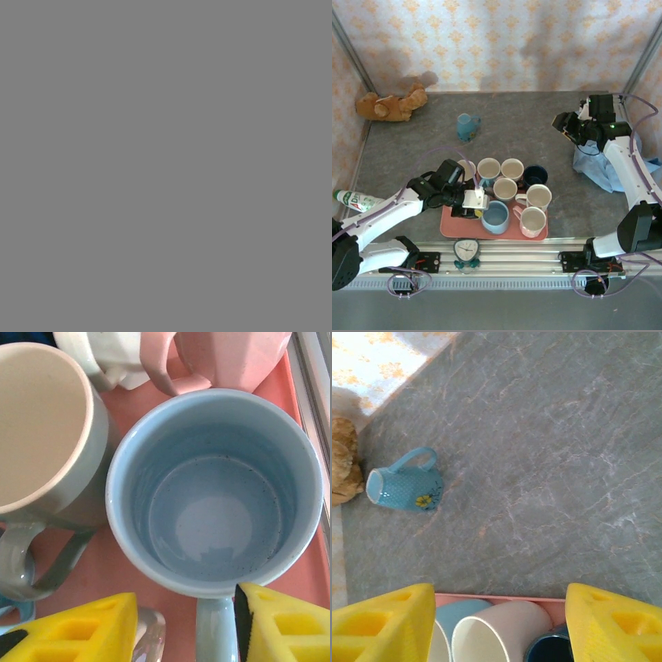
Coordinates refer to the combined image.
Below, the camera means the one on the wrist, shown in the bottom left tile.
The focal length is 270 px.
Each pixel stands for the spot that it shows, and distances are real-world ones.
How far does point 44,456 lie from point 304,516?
0.122 metres

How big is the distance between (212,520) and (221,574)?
0.112 ft

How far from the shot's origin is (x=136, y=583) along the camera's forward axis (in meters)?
0.188

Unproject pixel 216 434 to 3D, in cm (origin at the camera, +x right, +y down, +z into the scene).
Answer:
(2.9, -3.4, 14.7)

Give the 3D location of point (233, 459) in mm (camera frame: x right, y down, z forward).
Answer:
(42, -23, 165)

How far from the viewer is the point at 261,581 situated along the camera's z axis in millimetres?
98

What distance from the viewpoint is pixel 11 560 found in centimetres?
11.5

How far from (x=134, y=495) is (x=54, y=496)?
1.72 inches

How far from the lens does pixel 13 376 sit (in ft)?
0.431

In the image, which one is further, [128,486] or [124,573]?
[124,573]

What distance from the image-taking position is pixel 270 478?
0.499 feet

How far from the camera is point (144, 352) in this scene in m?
0.133

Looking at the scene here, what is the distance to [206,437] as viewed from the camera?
0.151 meters

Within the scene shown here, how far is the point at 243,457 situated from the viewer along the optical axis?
0.159 meters

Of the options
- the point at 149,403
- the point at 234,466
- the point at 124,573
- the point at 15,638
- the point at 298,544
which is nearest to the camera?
the point at 15,638

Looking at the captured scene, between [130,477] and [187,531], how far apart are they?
2.20 inches

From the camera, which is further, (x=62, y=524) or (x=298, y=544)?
(x=62, y=524)
